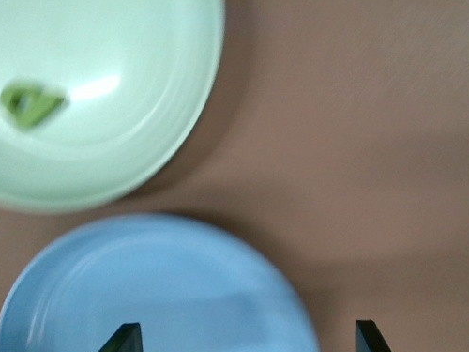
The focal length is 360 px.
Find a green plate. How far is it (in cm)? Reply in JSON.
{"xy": [96, 61], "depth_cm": 21.1}
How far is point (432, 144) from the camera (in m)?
0.212
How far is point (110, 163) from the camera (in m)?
0.210
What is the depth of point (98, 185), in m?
0.207
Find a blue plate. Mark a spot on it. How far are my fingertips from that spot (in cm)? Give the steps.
Where the fingertips would meet: at (250, 327), depth: about 16.4 cm
Blue plate: at (231, 345), depth: about 23.3 cm
Ahead = object depth - fingertip depth = 23.3 - 16.4 = 6.9 cm
Right of the fingertips: about -1.7 cm
Down from the fingertips: about 3.8 cm
Total distance = sqrt(ahead^2 + right^2 + down^2) = sqrt(6.9^2 + (-1.7)^2 + 3.8^2) = 8.1 cm
